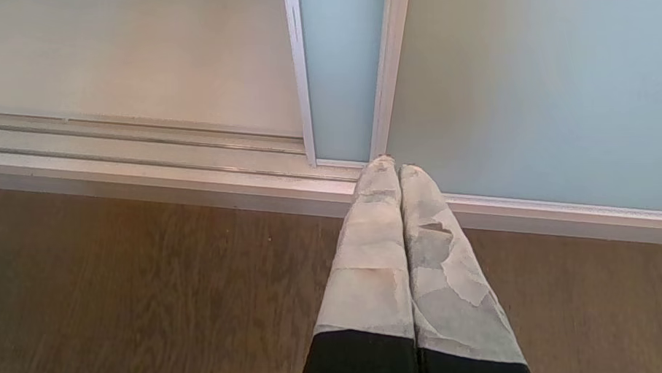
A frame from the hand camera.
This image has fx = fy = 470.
[request] distance between the point at <332, 171> and the point at <256, 141>? Report lengths in centimetres. A rough figure will do. Tell me briefly.
[reply] About 13cm apart.
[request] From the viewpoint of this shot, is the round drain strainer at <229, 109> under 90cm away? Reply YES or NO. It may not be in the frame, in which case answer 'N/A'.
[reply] N/A
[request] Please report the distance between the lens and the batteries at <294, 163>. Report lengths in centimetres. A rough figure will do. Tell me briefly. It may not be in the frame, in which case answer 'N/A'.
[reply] N/A
